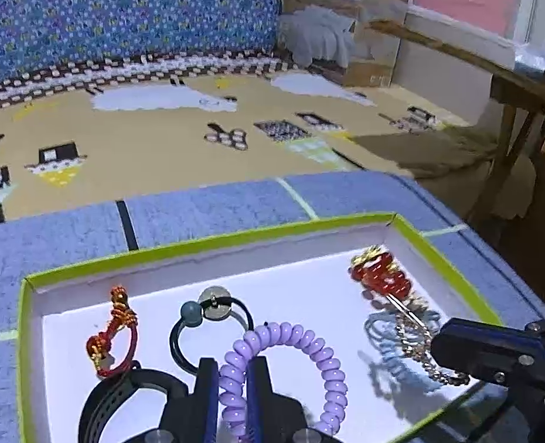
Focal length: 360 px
closer to viewer pixel (155,106) vs the tray at (24,340): the tray at (24,340)
farther from viewpoint pixel (305,50) vs pixel (26,423): pixel (305,50)
est. distance the tray at (24,340) to pixel (167,43): 127.2 cm
pixel (167,43) depth (from camera): 116.5 cm
pixel (230,179) camera range: 50.2 cm
pixel (347,331) observed depth: 22.0 cm
